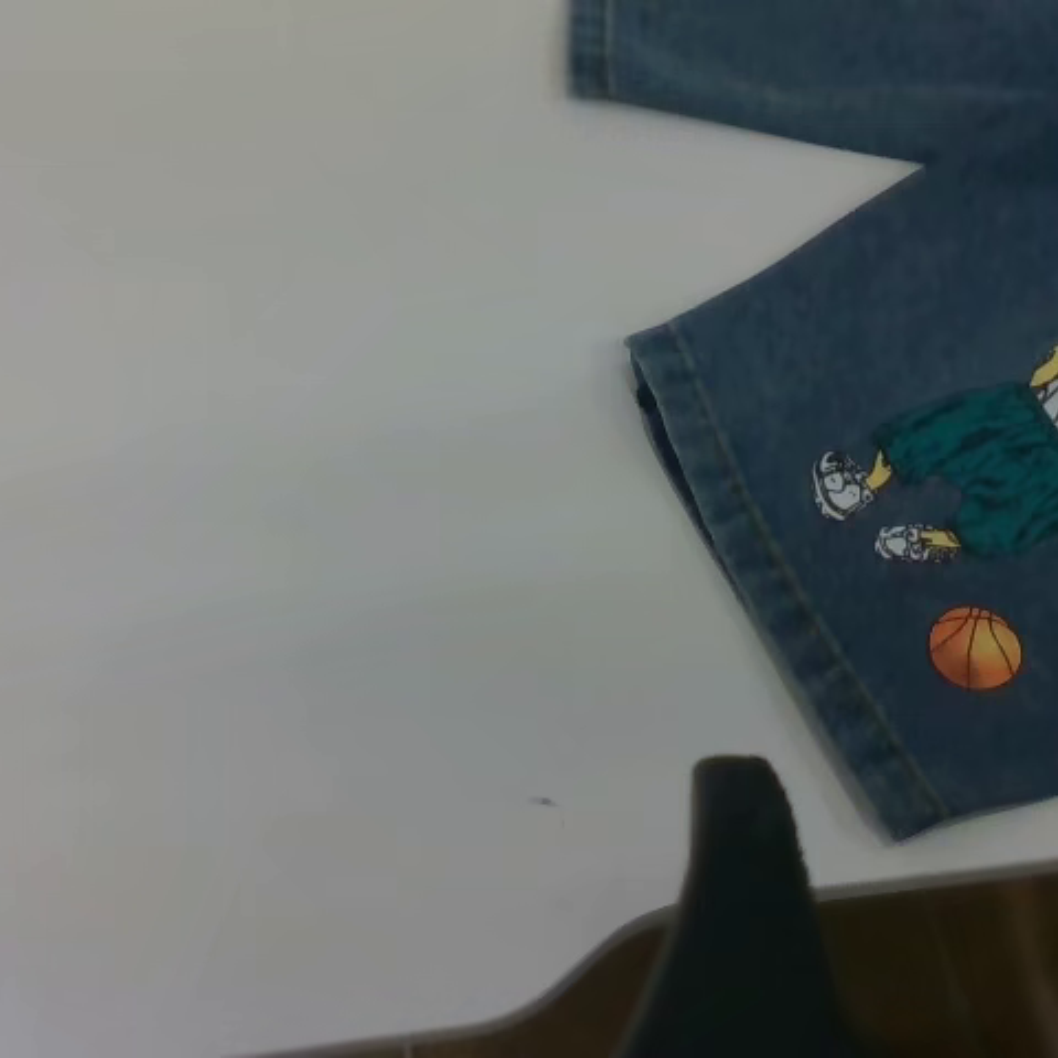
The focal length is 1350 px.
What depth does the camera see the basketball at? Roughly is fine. It's 39cm away.
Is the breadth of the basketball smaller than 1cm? no
